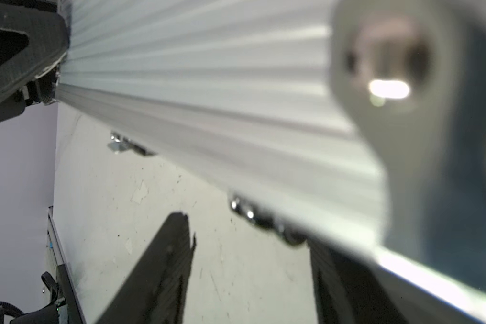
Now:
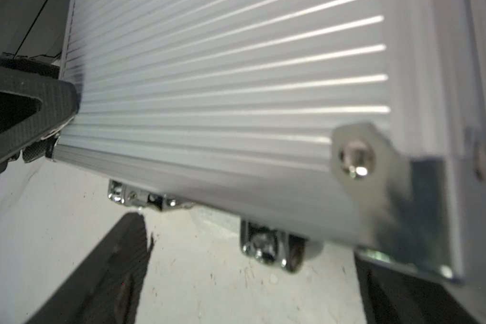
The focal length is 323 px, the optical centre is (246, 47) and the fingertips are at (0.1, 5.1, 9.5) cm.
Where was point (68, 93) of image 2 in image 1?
[56, 25]
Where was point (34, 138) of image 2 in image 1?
[27, 76]
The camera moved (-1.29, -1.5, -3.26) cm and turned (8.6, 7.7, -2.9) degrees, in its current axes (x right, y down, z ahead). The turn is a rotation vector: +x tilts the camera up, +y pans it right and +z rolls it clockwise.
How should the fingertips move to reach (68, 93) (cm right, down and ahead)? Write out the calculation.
Match in image 1: (56, 25)
Lens distortion: small
With the camera's turn undone = (56, 25) rotated by (-8.6, -7.7, 2.9) degrees = (-7, 62)
Shift in x = -7 − 68 = -75 px
Pixels from centre = -7 − 246 = -253 px
Depth = (focal length × move right − pixels from centre × move ahead) / shift = (323 × (-1.29) − (-253) × (-3.26)) / (-75) = (-416.67 − 824.78) / (-75) = -1241.45 / (-75) = 16.6 cm
Right of the camera ≈ -9.2 cm
Down from the camera ≈ 2.2 cm
Offset = (right, down, depth) − fingertips = (-9.2, 2.2, 16.6) − (0.1, 5.1, 9.5) = (-9.3, -2.9, 7.1) cm
Would closing now pinch that exact spot? no
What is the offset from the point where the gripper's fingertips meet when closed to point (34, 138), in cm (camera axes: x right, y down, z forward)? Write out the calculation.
Match in image 1: (27, 76)
Lens distortion: small
With the camera's turn undone = (27, 76) rotated by (-8.6, -7.7, 2.9) degrees = (-53, 118)
Shift in x = -53 − 34 = -87 px
Pixels from centre = -53 − 246 = -299 px
Depth = (focal length × move right − pixels from centre × move ahead) / shift = (323 × (-1.29) − (-299) × (-3.26)) / (-87) = (-416.67 − 974.74) / (-87) = -1391.41 / (-87) = 16.0 cm
Right of the camera ≈ -10.5 cm
Down from the camera ≈ 4.2 cm
Offset = (right, down, depth) − fingertips = (-10.5, 4.2, 16.0) − (0.1, 5.1, 9.5) = (-10.6, -0.9, 6.5) cm
Would closing now pinch that exact spot? no
